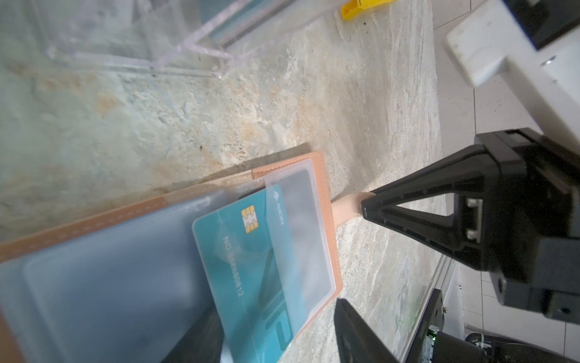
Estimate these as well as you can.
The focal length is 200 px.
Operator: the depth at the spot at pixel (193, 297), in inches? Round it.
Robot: 3
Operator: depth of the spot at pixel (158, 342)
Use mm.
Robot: 77
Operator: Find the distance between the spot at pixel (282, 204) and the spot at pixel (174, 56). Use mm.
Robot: 82
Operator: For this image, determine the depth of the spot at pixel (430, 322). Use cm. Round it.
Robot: 31
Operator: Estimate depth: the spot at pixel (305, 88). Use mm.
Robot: 141
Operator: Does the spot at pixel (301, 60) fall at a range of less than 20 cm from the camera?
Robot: yes
